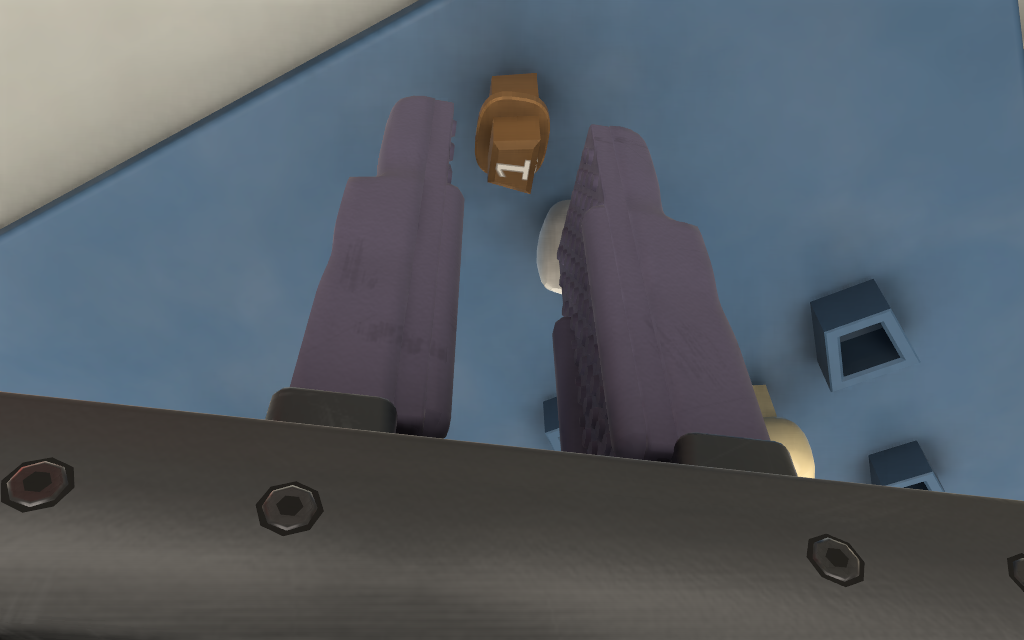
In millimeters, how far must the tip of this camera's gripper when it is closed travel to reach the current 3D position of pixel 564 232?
14

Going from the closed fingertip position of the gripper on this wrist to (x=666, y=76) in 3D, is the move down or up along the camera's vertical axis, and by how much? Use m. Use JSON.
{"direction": "up", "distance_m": 0.027}

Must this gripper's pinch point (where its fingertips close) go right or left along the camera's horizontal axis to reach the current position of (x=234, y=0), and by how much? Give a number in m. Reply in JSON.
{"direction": "left", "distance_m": 0.058}

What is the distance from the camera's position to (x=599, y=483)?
2.68 inches

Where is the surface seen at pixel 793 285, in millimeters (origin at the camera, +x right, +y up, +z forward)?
(74, 9, 215)

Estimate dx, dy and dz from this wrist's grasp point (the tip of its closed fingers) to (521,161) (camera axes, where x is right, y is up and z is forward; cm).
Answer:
(0.2, 0.4, 0.3)

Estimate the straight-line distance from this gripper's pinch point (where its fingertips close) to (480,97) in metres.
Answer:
0.037

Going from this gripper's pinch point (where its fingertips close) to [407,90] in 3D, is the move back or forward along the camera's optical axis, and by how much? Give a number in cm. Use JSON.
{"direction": "forward", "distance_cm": 2.7}

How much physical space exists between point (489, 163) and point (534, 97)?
1.6cm

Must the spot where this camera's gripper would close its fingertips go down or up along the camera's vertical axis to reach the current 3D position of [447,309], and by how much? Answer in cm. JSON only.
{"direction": "down", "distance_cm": 2.4}

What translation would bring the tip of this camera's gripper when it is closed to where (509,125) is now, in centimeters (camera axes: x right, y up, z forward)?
(0.0, 1.2, 0.6)

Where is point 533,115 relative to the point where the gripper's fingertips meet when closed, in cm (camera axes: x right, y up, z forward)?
(0.5, 1.4, 0.9)

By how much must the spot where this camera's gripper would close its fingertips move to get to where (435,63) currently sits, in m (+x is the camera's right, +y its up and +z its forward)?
(-0.016, 0.029, 0.023)

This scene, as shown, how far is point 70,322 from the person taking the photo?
0.219 metres

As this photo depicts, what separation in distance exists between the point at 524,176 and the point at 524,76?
0.030 m

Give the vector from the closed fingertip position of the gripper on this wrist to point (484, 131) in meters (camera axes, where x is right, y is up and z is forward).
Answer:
(-0.005, 0.011, 0.011)

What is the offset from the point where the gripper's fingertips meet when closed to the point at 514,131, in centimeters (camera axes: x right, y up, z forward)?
(0.1, 1.0, 0.4)

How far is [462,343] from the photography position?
0.742ft

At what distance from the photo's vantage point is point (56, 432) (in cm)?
6.3

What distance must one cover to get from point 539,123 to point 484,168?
15mm
